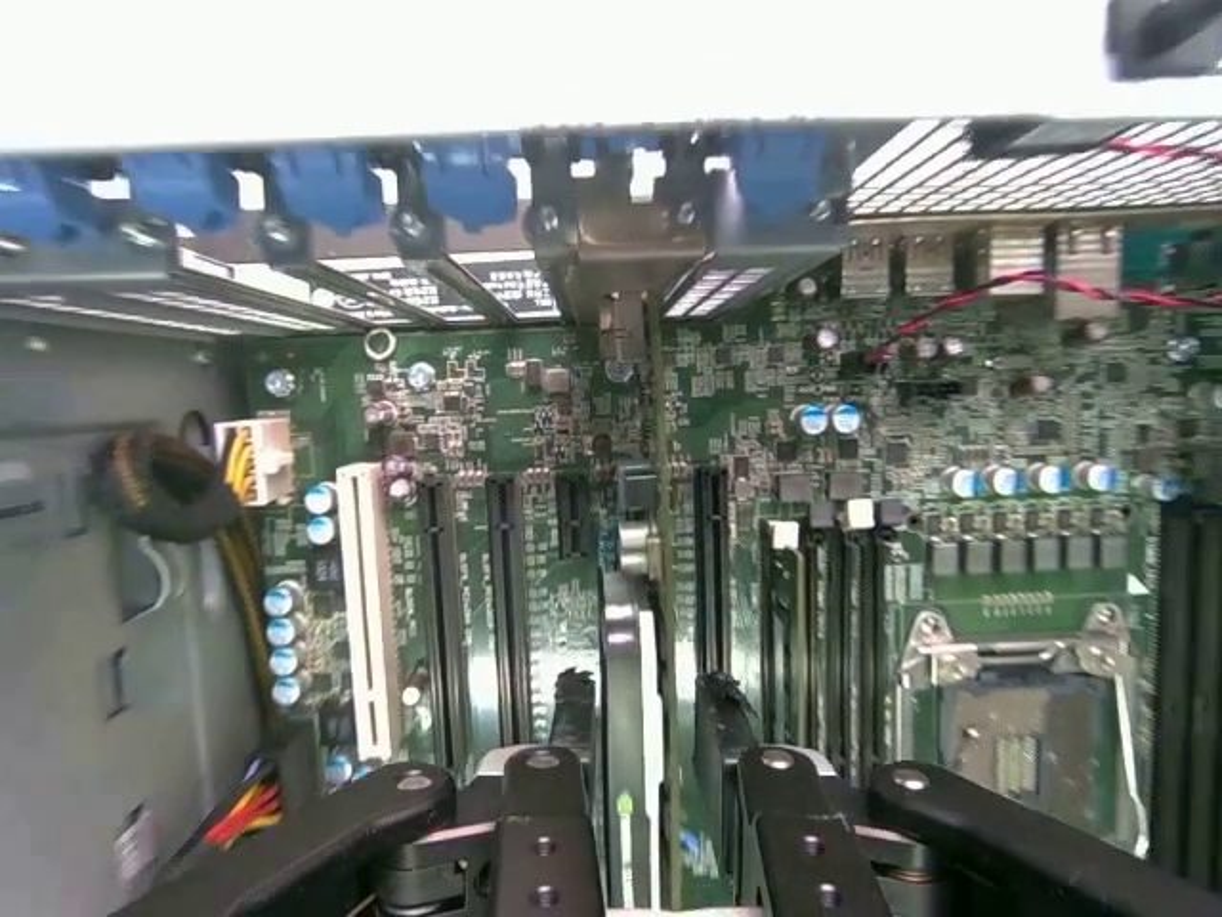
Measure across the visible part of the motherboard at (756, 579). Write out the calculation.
Real span ≈ 27.2 cm
Edges: (270, 638), (1161, 531)
Span in the image = √((1161 − 270)² + (638 − 531)²) = 897 px
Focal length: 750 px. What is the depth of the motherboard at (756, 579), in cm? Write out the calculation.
Distance = focal length × real span ÷ span in the image = 750 × 27.2 ÷ 897 = 22.7 cm
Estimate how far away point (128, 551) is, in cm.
17.5
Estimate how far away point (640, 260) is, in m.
0.118
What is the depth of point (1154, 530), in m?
0.229
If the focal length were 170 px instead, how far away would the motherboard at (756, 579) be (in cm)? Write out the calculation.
Distance = focal length × real span ÷ span in the image = 170 × 27.2 ÷ 897 = 5.2 cm
